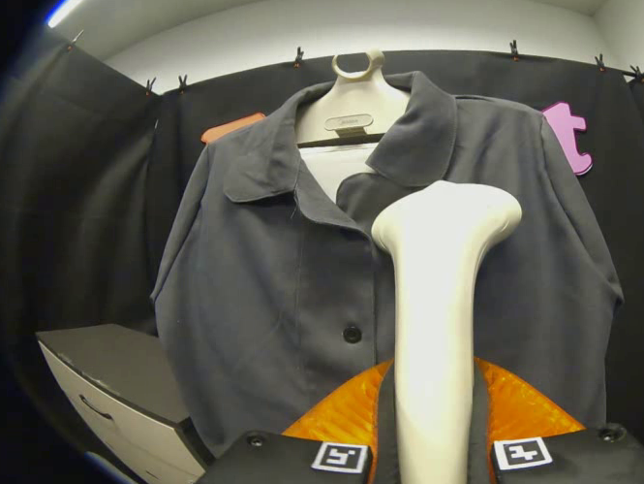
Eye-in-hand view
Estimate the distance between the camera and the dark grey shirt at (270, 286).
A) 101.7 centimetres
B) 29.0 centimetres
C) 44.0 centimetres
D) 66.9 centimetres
B) 29.0 centimetres
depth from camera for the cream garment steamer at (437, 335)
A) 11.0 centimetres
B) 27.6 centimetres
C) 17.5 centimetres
A) 11.0 centimetres
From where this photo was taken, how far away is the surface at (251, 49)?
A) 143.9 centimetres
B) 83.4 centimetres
A) 143.9 centimetres
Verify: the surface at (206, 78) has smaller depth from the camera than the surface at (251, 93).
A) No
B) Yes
A) No
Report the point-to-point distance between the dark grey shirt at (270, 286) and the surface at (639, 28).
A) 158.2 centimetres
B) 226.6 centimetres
B) 226.6 centimetres
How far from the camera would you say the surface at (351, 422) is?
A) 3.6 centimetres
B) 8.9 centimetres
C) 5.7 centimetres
B) 8.9 centimetres
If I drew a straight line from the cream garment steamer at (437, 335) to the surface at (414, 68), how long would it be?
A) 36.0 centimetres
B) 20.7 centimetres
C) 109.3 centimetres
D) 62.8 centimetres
C) 109.3 centimetres
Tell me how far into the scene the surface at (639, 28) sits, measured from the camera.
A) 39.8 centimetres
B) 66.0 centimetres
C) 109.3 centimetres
B) 66.0 centimetres
